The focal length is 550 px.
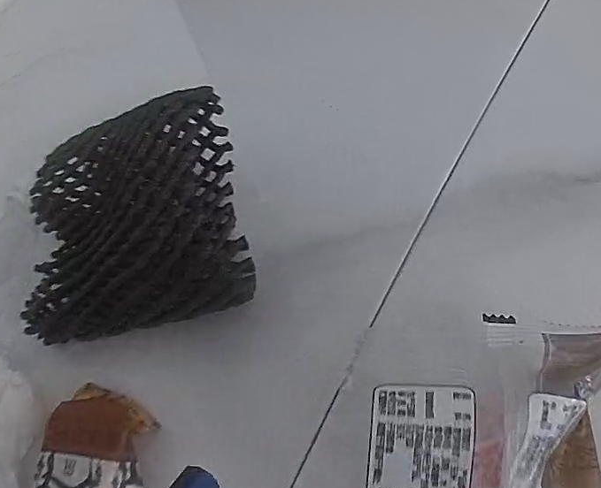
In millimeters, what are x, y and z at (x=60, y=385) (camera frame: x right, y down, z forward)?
(-122, 63, 245)

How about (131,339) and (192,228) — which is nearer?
(192,228)

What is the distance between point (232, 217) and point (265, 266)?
0.030m

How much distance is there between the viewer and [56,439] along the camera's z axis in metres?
0.202

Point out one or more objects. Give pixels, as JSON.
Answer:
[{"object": "clear labelled snack packet", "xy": [499, 480]}]

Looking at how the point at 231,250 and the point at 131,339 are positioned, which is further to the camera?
the point at 131,339

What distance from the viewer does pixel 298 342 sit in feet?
0.712

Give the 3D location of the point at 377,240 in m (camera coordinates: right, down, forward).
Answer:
(0.033, -0.001, 0.234)

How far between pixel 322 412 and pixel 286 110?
178 mm

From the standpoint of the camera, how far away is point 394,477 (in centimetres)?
12.1

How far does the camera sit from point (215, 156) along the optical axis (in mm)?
229

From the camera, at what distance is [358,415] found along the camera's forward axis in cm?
19.1

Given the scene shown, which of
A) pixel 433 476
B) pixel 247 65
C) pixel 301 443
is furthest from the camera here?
pixel 247 65

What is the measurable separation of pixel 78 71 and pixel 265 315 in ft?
1.121

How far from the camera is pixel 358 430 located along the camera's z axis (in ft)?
0.616

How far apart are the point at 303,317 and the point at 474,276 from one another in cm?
7.2

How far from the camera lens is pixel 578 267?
0.647ft

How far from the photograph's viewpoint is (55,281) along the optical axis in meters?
0.246
